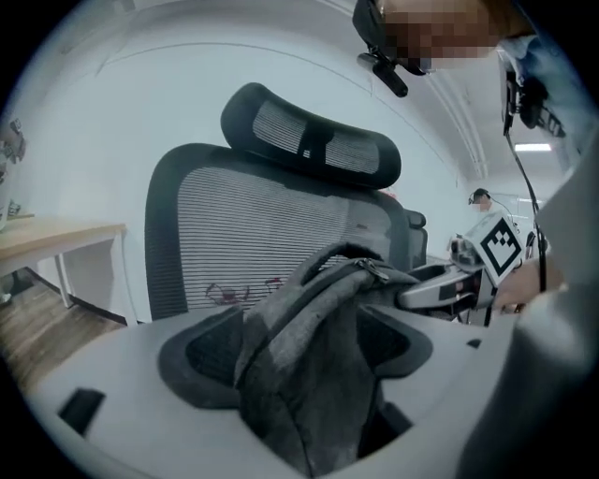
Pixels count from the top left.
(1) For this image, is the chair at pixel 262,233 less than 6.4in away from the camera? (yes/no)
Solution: No.
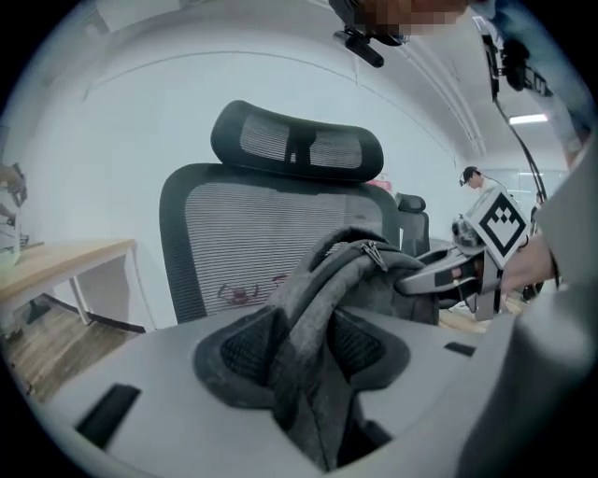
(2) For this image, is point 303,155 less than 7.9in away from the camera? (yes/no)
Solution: No.
